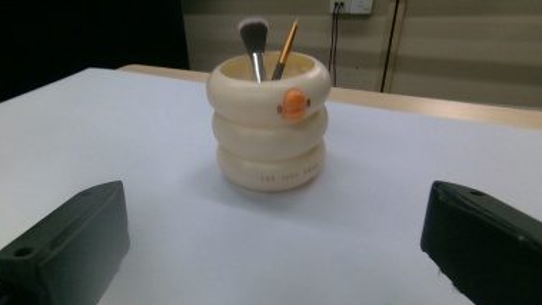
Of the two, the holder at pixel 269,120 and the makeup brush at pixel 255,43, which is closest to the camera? The nearer one is the holder.
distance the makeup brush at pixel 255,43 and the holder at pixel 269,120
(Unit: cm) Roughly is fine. About 8 cm.
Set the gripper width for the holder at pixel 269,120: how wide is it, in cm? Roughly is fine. Somewhere near 10 cm.
